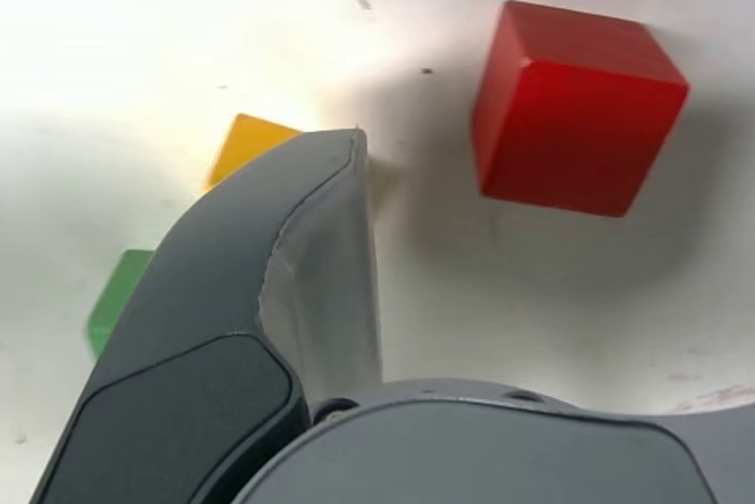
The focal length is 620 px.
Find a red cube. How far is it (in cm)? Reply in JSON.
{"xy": [574, 107], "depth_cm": 14.5}
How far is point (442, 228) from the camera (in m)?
0.221
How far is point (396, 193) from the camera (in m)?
0.213
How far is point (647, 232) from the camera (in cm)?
21.8
